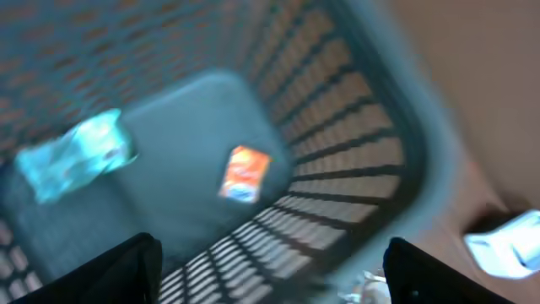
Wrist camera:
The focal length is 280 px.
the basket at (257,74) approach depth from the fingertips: 33 centimeters.
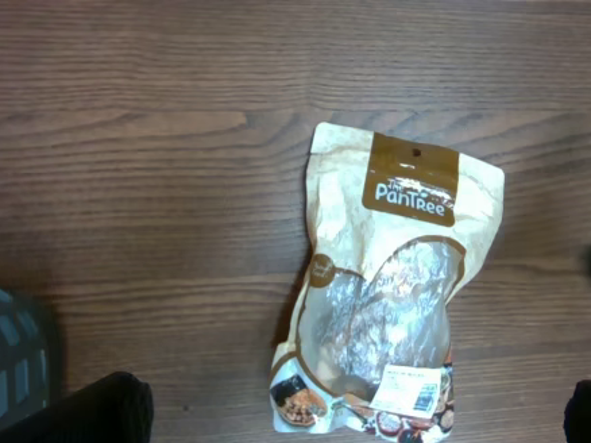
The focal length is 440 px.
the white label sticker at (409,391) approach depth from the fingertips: 16 centimeters.
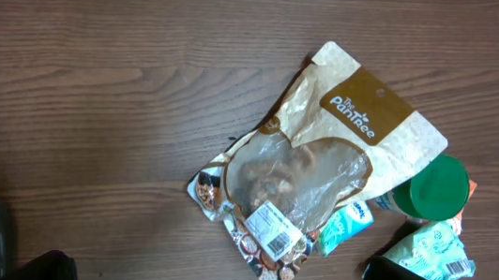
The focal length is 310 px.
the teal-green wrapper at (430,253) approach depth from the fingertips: 19 centimeters.
